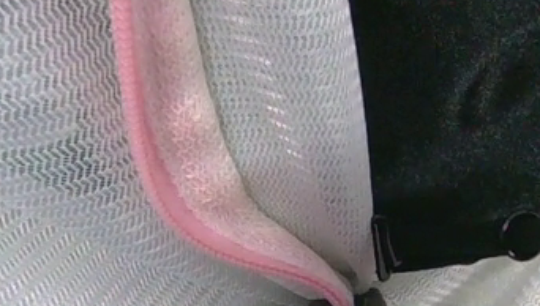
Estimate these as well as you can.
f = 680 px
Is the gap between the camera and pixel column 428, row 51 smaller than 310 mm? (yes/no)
yes
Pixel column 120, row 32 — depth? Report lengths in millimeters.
Estimated at 102 mm.
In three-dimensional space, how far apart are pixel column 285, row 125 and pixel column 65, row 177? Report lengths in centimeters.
~3.5 cm
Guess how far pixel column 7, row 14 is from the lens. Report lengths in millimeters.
That's 104 mm.
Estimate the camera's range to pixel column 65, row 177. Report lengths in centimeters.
The depth is 11.3 cm.
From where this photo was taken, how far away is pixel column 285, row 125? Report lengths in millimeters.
Close to 113 mm.
